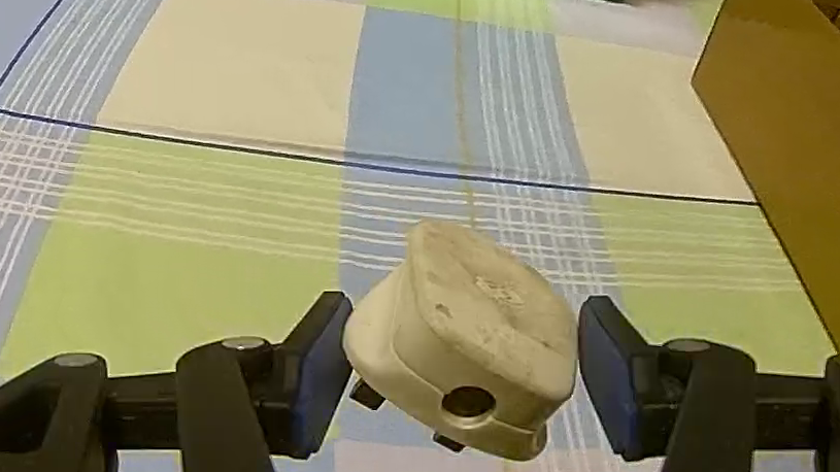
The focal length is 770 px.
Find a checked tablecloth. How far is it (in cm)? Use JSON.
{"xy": [179, 192], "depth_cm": 37.7}
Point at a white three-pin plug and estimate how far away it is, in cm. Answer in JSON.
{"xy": [463, 346], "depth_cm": 12.8}
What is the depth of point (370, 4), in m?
0.561
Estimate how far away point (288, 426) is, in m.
0.099
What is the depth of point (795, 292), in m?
0.417
